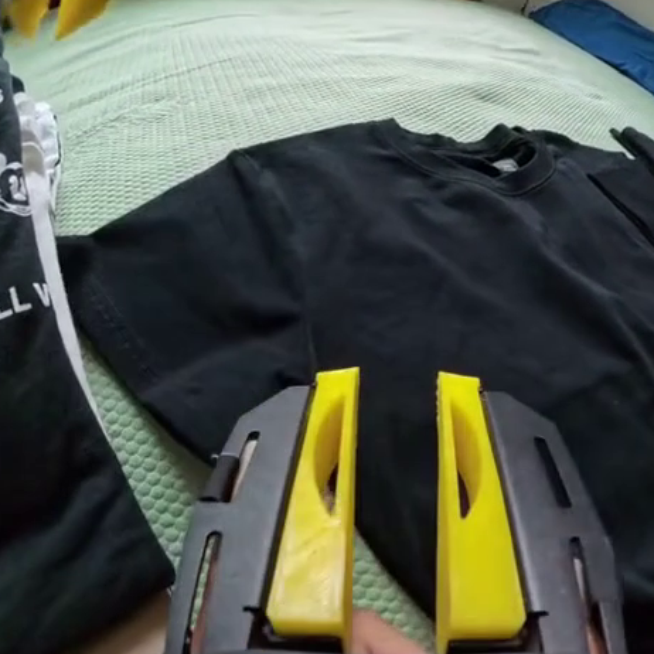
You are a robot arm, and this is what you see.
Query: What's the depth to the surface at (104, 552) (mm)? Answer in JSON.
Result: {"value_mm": 135}
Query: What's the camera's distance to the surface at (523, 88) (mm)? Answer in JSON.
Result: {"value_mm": 595}
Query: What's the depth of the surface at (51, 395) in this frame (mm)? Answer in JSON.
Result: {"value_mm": 157}
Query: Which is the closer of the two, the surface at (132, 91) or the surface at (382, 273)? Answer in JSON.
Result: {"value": "surface at (382, 273)"}
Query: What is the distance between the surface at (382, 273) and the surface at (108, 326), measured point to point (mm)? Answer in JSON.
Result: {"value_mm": 190}
